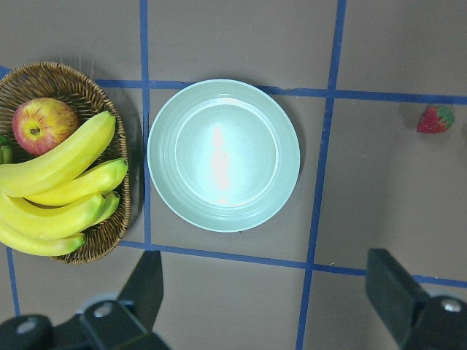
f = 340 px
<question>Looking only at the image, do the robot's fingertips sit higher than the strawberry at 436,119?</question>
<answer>no</answer>
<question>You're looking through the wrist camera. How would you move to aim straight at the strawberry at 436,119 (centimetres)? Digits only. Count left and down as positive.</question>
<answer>(-20.2, -5.2)</answer>
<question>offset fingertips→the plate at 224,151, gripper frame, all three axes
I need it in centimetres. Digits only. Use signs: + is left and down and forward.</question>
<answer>(+3.7, -0.8, +29.4)</answer>
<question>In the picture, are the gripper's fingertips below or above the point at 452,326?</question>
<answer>above</answer>
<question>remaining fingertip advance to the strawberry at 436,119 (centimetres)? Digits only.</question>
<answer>23.8</answer>
